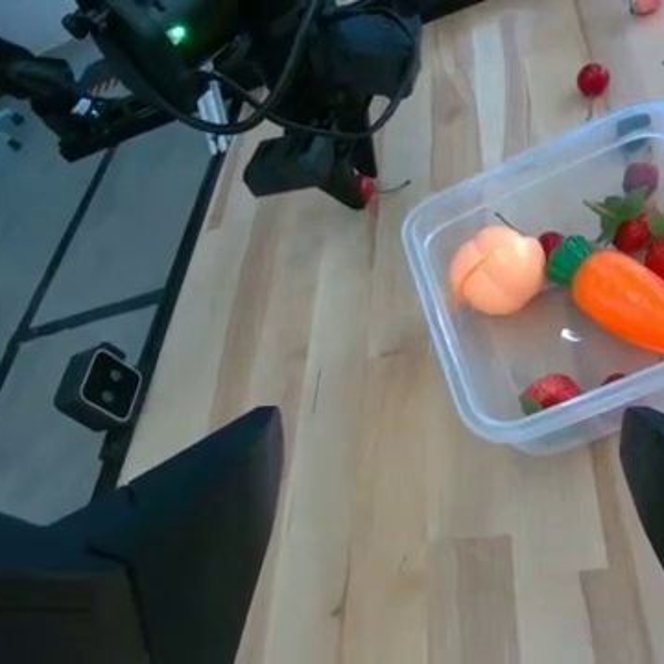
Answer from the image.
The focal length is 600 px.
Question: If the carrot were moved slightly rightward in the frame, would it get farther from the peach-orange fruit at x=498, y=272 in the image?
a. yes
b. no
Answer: a. yes

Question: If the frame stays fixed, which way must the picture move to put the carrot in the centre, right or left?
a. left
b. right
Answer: a. left

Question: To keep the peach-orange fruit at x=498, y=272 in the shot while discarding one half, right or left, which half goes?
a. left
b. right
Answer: a. left

